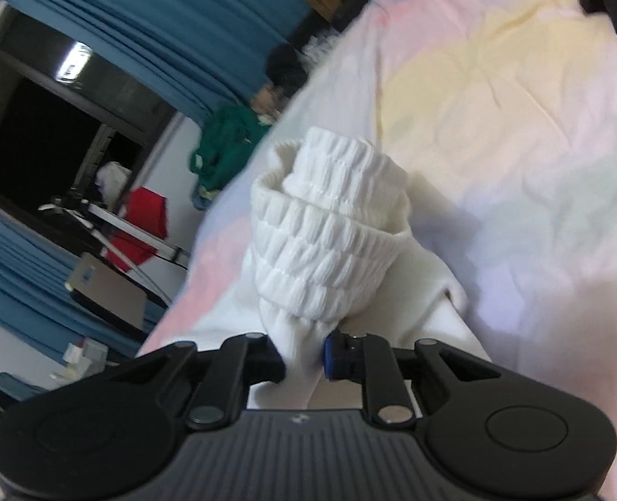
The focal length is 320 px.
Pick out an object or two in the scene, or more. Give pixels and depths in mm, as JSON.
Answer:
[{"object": "bedspread", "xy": [514, 128], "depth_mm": 222}]

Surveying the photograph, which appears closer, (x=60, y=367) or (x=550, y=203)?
(x=550, y=203)

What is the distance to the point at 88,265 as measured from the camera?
3.957 ft

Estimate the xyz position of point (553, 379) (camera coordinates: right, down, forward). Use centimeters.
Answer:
(13.6, 7.2, 12.9)

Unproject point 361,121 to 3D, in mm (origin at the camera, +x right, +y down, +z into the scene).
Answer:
(73, -178, 415)

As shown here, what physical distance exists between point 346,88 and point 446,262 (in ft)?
1.25

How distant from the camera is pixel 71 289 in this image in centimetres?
99.3

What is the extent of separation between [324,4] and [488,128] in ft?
5.39

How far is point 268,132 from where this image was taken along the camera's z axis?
4.360 feet

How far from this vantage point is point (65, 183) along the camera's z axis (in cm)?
168.9

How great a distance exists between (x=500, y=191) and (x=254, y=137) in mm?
1274

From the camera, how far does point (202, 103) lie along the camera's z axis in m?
1.56

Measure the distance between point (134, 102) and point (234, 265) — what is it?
5.577ft

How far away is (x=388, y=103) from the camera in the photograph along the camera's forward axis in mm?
385

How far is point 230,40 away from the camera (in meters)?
1.49

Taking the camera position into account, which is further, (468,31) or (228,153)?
(228,153)

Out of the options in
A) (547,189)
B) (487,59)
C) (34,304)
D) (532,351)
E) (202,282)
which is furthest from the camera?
(34,304)

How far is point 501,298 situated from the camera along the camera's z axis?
0.586 feet
